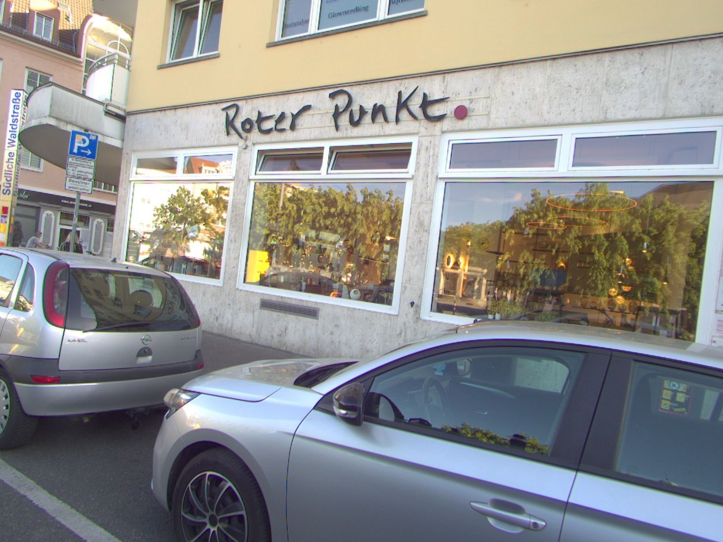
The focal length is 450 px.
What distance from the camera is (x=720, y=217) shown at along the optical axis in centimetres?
501

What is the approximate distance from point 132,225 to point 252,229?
11.9 ft

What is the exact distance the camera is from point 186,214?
37.3 feet

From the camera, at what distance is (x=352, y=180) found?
7151 mm

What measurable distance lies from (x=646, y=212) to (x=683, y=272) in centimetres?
493

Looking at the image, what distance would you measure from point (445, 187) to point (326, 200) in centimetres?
1012

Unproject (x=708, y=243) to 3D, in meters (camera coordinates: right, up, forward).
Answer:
(4.60, 0.34, 6.13)

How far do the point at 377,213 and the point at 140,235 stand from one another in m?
6.17

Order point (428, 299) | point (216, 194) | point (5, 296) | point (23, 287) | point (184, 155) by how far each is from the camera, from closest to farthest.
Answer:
point (23, 287) < point (5, 296) < point (428, 299) < point (184, 155) < point (216, 194)

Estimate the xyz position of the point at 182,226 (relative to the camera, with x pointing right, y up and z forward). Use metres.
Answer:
(-4.60, 1.09, 11.27)

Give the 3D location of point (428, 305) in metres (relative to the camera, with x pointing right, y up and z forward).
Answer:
(0.95, -0.48, 6.46)

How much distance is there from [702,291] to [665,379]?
5.69m

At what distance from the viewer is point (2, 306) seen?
3303 millimetres

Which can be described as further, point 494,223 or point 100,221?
point 100,221

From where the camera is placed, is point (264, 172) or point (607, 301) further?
point (607, 301)

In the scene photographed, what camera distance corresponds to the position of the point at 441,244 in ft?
21.7

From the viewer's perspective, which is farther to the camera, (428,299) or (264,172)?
(264,172)

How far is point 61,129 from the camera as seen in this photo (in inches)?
355

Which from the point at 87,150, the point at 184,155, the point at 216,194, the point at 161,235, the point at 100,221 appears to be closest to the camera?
the point at 87,150

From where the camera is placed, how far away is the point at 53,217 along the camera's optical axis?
2355 cm

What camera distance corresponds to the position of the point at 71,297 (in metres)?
3.20

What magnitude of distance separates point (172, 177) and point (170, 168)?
6.44 feet

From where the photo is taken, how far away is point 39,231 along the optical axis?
76.1ft
